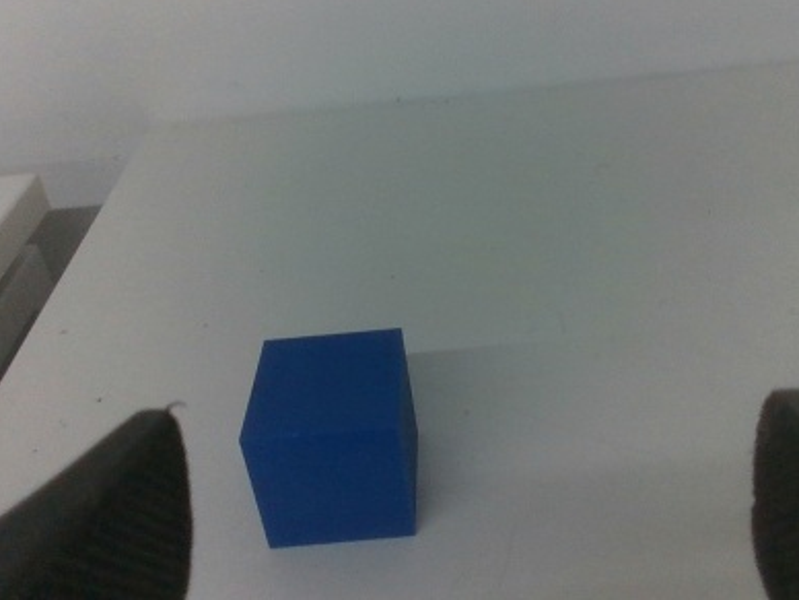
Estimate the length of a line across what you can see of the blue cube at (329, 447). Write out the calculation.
Physical size ≈ 6.7 cm
Opposite edges: (319, 337), (338, 540)
Size in the image = √((338 - 319)² + (540 - 337)²) = 204 px
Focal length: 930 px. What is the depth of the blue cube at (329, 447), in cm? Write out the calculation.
Distance = focal length × physical size / size in the image = 930 × 6.7 / 204 = 30.5 cm
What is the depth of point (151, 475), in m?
0.105
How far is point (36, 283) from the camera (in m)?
0.546
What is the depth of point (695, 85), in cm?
60.1
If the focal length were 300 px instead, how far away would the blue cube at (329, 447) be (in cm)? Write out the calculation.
Distance = focal length × physical size / size in the image = 300 × 6.7 / 204 = 9.9 cm
